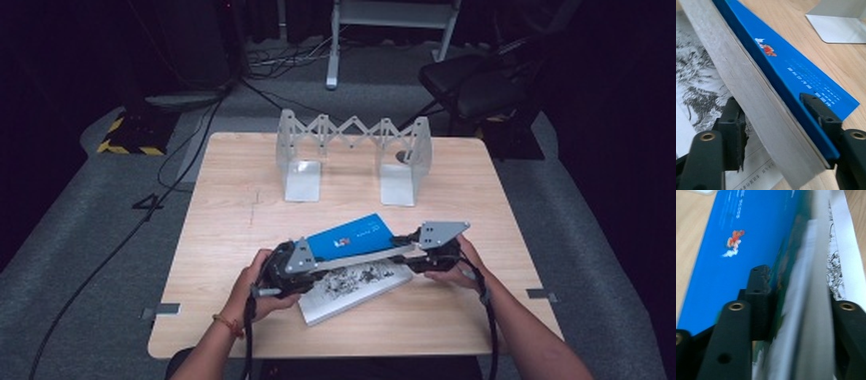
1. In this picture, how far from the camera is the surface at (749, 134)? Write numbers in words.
Six inches
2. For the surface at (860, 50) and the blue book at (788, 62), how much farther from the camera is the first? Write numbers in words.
Five inches
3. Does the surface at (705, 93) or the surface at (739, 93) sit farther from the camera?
The surface at (705, 93)
